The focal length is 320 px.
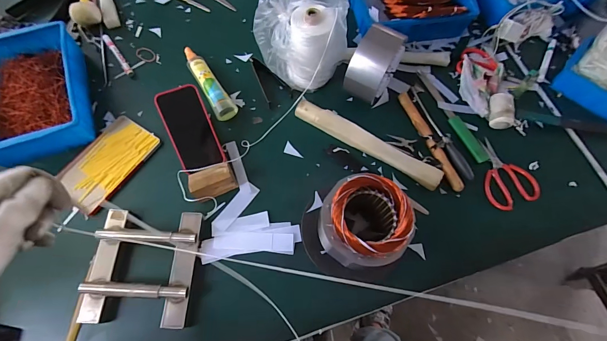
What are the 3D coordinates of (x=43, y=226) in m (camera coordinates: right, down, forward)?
(-0.223, 0.048, 0.272)

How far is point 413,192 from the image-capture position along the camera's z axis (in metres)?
0.65

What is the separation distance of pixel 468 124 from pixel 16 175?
0.75 metres

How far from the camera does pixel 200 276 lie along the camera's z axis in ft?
1.86

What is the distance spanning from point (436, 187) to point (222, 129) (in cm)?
46.0

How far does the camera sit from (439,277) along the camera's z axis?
60.3 centimetres

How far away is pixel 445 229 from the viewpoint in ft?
2.08

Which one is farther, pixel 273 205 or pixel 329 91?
pixel 329 91

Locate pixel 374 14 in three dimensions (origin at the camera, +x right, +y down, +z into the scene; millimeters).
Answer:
(153, -337, 685)

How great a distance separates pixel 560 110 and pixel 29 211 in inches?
37.51

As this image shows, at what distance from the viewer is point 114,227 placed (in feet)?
1.90

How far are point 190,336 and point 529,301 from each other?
4.191 ft

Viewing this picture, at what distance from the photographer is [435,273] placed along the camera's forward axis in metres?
0.61

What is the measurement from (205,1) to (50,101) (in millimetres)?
437

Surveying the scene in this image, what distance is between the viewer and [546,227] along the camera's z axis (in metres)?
0.62

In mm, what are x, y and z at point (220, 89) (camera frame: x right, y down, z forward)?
(-181, -176, 691)

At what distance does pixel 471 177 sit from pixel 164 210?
0.61 meters

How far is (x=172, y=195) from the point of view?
62.4 cm

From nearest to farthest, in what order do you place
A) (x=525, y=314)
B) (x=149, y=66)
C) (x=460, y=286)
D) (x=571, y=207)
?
(x=525, y=314), (x=571, y=207), (x=149, y=66), (x=460, y=286)

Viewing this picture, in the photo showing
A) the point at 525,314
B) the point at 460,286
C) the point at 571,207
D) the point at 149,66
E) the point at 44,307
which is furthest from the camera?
the point at 460,286

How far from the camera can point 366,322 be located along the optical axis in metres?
1.14

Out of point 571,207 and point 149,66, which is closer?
point 571,207

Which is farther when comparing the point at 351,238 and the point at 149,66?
the point at 149,66
